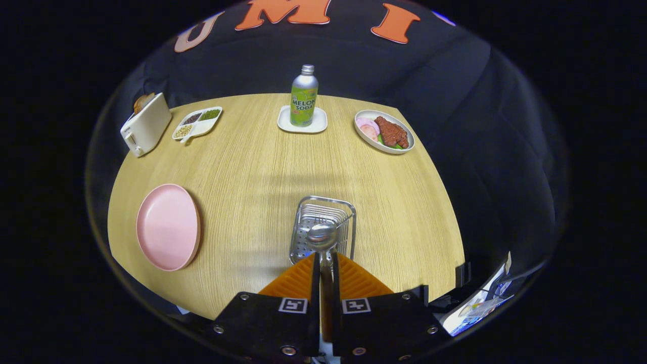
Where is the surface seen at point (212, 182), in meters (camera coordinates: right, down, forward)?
(-0.252, -0.016, 0.301)

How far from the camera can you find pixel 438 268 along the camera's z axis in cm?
27.5

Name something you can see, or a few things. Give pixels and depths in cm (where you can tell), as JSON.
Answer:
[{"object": "soda bottle", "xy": [304, 96], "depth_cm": 32.9}, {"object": "wire cutlery holder", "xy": [349, 209]}, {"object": "white coaster", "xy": [285, 125], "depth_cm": 42.7}, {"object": "pink plate", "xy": [168, 226]}, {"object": "white toaster", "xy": [146, 125]}, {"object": "spoon", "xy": [322, 237]}]

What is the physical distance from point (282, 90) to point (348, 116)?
371mm

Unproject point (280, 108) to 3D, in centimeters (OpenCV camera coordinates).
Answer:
(-15.9, -30.7, 48.1)

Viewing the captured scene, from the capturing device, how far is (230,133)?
38.5 cm

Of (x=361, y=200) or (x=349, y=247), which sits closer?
(x=349, y=247)

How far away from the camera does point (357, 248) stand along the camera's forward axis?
281 millimetres

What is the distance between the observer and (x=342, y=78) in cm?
55.8

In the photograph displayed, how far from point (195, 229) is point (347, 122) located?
20.17 inches

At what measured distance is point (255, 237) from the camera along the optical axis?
10.34 inches

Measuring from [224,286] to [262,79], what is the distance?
82.2 cm

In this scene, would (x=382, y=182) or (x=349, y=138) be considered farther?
(x=349, y=138)

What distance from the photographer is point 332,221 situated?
0.298 m

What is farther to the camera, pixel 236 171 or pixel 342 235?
pixel 236 171

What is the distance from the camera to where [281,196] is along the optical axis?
0.315 meters

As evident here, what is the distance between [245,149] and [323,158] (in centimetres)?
19.5

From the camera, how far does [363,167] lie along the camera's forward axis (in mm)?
388
